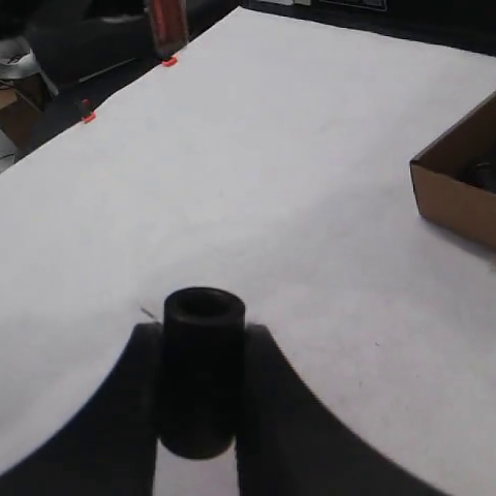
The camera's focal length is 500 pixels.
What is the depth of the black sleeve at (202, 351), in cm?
10.2
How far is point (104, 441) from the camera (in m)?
0.071
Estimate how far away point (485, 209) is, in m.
0.287
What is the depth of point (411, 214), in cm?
35.2
